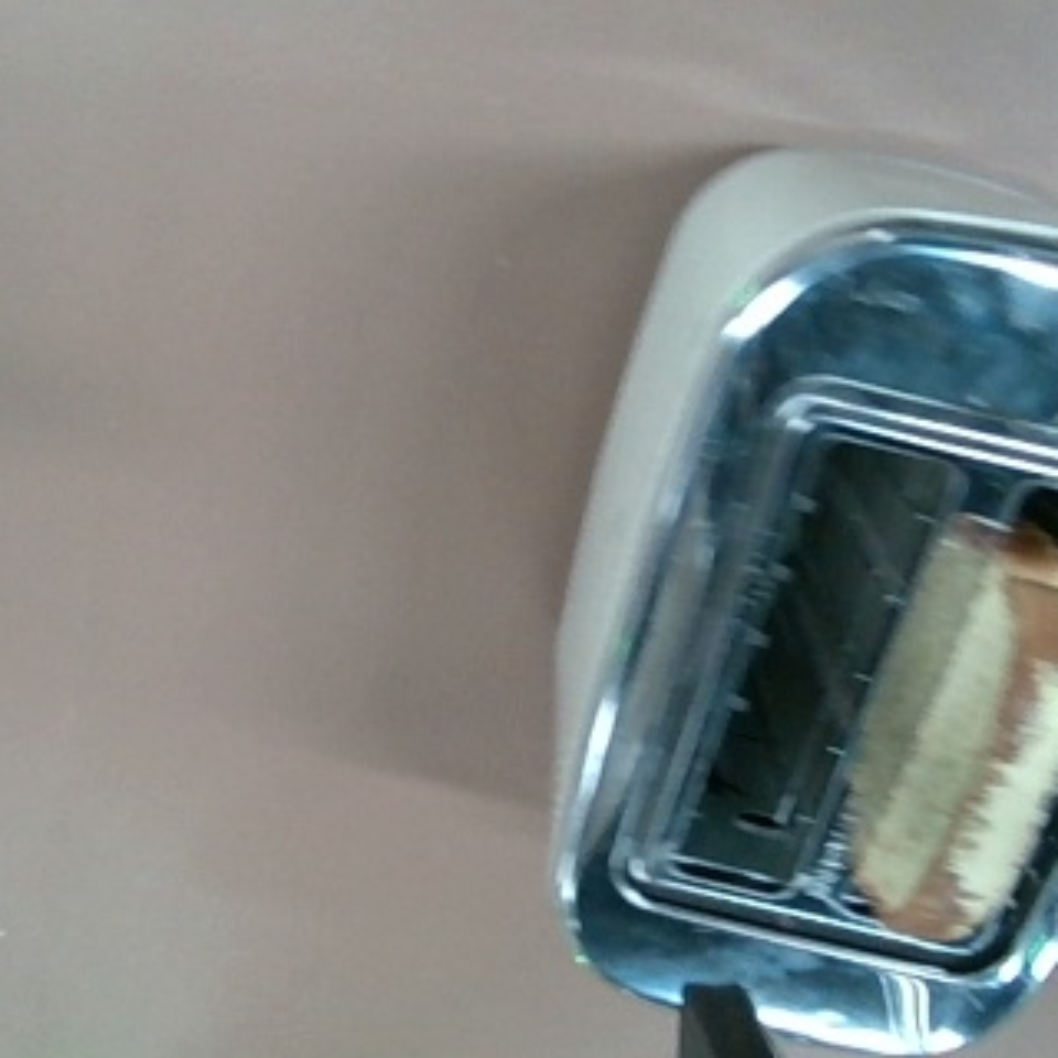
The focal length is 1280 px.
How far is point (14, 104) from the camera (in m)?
0.488
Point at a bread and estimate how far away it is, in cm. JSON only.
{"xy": [973, 719], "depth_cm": 31.0}
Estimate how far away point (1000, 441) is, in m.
0.313
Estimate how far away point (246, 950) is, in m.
0.637
